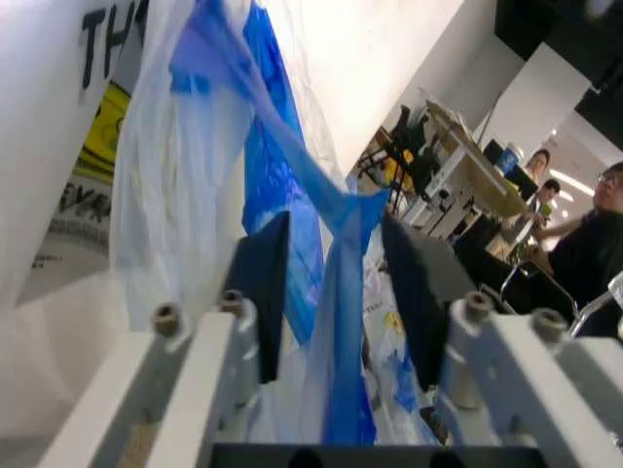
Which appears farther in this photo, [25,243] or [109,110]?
[109,110]

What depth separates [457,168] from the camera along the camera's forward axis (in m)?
1.771

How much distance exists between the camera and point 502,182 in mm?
1584

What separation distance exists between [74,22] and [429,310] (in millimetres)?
161

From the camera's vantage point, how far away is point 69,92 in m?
0.144

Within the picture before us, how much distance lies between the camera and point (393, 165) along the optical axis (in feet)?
11.217

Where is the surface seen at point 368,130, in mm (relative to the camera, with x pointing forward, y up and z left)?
(644, 161, -118)

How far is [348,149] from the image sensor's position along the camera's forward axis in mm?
628

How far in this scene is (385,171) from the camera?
11.288ft

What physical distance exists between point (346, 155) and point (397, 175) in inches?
108.69

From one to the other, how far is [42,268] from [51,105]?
206mm

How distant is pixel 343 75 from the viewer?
467 millimetres

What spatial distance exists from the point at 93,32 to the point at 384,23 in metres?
0.417

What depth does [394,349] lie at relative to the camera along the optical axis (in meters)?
0.805

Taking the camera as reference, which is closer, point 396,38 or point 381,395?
point 396,38

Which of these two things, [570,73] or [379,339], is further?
[570,73]

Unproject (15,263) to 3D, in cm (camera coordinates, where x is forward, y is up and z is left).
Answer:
(15.8, -1.1, 14.9)
